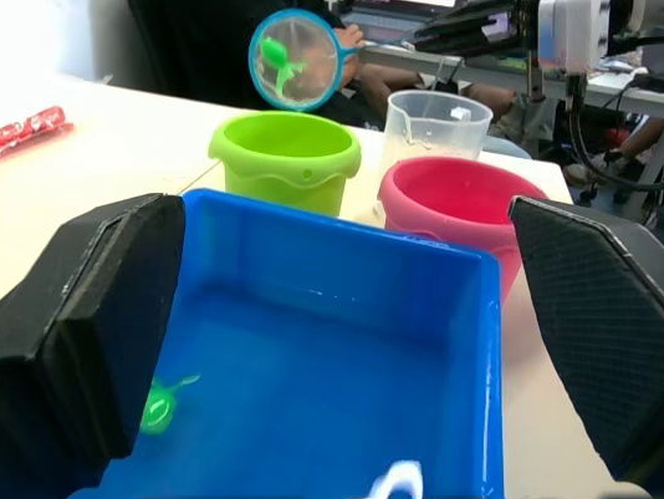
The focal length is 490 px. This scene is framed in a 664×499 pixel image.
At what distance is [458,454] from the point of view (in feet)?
0.66

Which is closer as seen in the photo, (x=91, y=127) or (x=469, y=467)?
(x=469, y=467)

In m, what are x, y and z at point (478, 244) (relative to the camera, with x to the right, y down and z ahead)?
(0.084, -0.003, 0.284)

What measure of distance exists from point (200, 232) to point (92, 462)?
0.25 m

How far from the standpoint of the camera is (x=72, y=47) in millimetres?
962

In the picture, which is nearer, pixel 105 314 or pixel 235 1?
pixel 105 314

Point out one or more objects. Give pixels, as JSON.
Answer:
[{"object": "clear cup", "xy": [445, 123]}]

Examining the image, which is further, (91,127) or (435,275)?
(91,127)

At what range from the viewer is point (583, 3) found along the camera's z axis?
0.994ft

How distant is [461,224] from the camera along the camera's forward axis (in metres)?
0.28

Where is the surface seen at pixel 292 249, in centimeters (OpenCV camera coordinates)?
(-2.4, 0.0, 30.2)

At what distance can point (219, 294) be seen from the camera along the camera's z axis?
0.33m

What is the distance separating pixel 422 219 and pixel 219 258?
13.2cm

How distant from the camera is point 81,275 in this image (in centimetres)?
6.2

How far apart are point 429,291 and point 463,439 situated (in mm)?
104

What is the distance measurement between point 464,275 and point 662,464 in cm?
21.8

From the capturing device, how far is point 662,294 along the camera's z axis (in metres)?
0.06

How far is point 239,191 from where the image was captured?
13.73 inches
